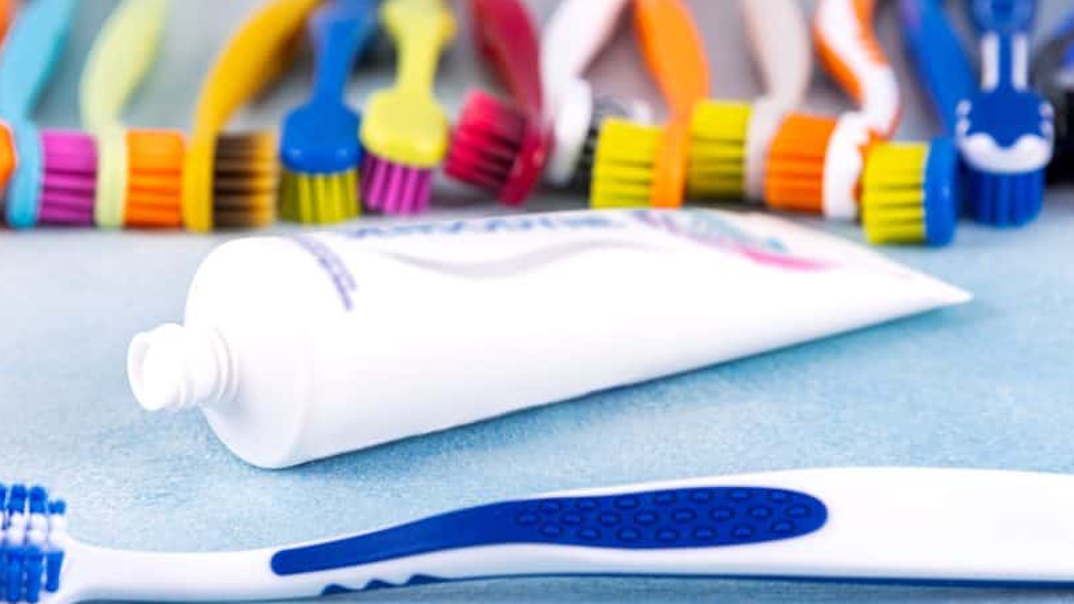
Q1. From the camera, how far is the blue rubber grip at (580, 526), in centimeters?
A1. 51.0

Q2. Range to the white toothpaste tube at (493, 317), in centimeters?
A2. 55.9

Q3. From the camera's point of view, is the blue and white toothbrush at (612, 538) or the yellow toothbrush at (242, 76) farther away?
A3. yellow toothbrush

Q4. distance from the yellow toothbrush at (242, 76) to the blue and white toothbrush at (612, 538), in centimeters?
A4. 21.0

